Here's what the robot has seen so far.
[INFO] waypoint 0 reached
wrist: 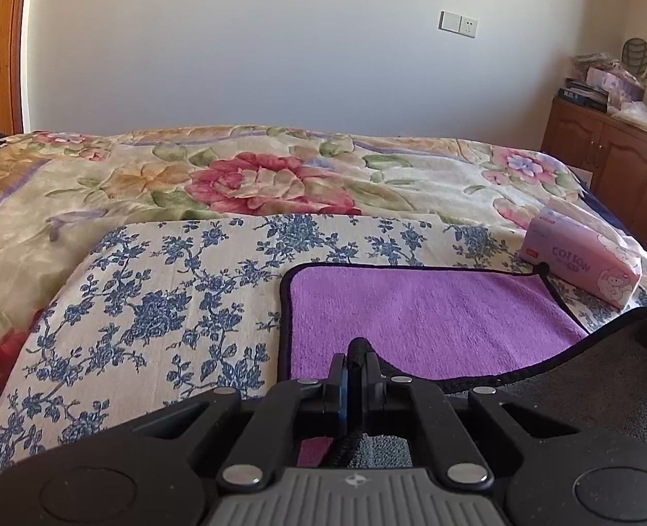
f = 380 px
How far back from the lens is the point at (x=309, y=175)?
Roughly 24.9 inches from the viewpoint.
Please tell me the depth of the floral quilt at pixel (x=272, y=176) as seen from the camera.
Maybe 24.5 inches.
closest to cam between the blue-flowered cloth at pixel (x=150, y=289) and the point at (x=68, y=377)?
The point at (x=68, y=377), it seems.
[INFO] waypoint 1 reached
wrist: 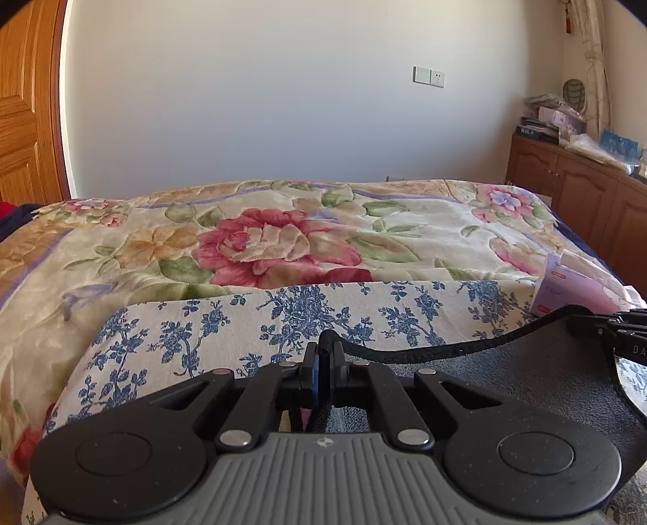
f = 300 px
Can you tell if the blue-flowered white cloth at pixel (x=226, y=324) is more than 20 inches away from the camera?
Nope
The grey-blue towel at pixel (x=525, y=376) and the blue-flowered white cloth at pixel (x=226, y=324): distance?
Estimated: 10.5 inches.
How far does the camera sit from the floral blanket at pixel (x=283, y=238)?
19.1 inches.
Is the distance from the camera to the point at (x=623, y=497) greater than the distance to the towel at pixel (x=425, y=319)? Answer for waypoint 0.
Nope
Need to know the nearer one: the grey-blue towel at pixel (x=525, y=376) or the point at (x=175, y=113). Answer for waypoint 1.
The grey-blue towel at pixel (x=525, y=376) is closer to the camera.
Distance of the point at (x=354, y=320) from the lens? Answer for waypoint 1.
Depth: 11.6 inches.
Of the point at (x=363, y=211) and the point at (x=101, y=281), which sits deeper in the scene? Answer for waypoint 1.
The point at (x=363, y=211) is more distant.
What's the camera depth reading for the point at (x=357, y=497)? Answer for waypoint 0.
It's roughly 2.1 inches from the lens.
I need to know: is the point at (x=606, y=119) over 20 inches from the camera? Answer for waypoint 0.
Yep
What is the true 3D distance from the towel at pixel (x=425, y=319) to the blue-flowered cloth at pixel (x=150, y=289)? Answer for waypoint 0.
Roughly 9.3 inches.
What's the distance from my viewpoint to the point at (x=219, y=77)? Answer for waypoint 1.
About 42.4 inches.
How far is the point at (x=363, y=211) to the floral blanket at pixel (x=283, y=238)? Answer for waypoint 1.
Roughly 7.7 inches.
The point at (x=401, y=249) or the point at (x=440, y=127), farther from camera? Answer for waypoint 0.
The point at (x=440, y=127).
